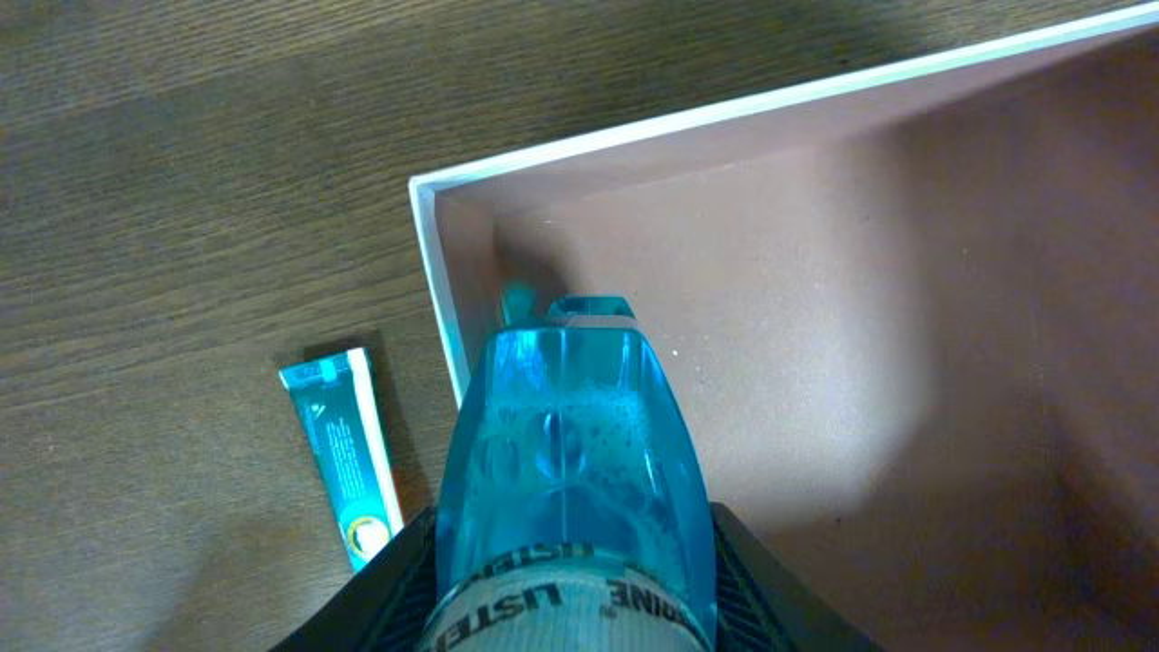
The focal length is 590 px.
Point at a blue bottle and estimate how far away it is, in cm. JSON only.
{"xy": [573, 471], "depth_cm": 7.3}
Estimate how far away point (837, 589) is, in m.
0.23
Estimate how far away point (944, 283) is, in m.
0.22
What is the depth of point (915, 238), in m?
0.21
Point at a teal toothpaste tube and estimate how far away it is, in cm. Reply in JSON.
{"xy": [328, 381], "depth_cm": 22.3}
